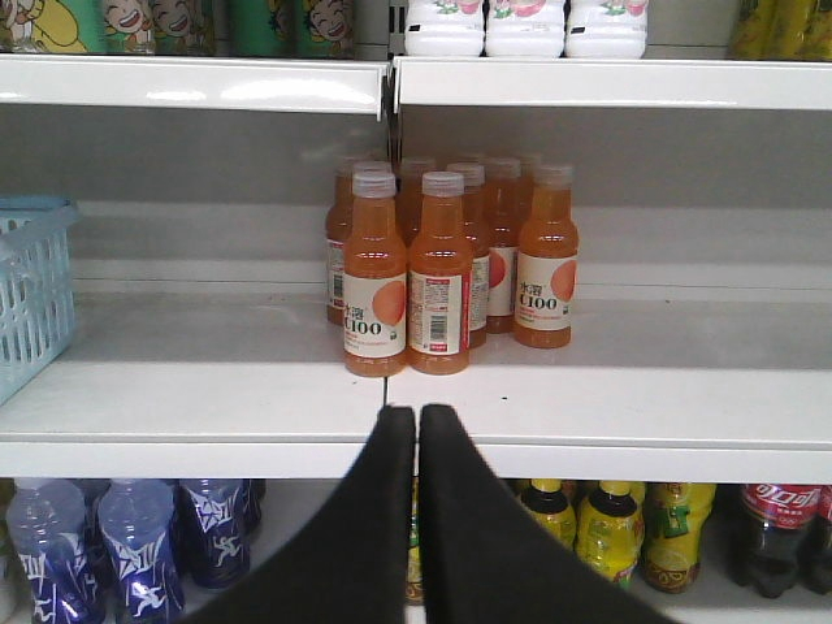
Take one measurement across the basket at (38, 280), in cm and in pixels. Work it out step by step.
Physical size ≈ 18.0 cm
Opposite edges: (38, 371), (39, 196)
Apparent size = sqrt((39 - 38)^2 + (371 - 196)^2) = 175 px
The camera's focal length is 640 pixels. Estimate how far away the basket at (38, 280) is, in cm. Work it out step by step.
Distance = focal length * physical size / apparent size = 640 * 18.0 / 175 = 65.8 cm
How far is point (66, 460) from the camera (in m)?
0.527
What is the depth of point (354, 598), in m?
0.062
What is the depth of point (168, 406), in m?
0.577
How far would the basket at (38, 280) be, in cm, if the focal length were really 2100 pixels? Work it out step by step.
Distance = focal length * physical size / apparent size = 2100 * 18.0 / 175 = 216.0 cm
